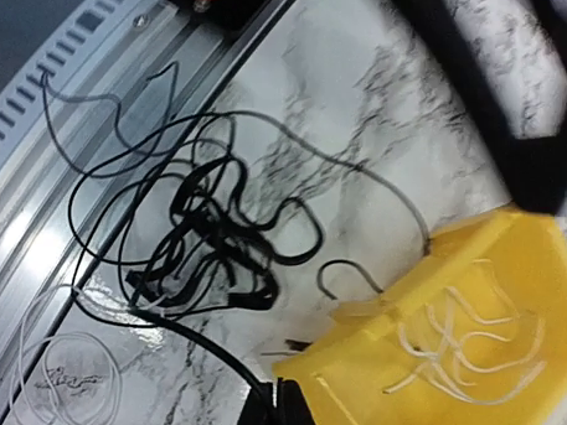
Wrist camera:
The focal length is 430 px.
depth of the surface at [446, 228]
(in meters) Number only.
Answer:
0.280
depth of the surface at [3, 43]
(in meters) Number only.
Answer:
0.247
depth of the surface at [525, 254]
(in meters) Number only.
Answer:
0.246
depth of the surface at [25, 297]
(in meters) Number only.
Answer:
0.221
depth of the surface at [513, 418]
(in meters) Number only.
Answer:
0.206
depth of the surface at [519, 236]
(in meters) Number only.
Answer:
0.244
